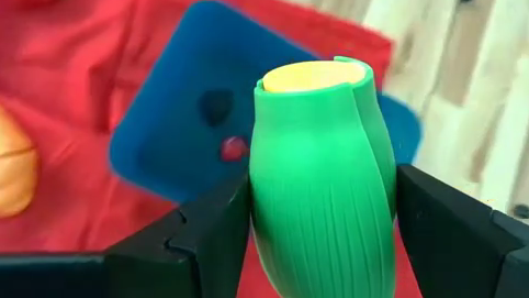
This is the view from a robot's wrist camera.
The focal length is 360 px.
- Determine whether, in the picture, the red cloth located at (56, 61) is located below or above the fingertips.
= above
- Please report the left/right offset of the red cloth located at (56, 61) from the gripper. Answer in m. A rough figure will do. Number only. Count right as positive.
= -0.19
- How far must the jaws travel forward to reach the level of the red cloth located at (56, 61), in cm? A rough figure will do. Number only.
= 16
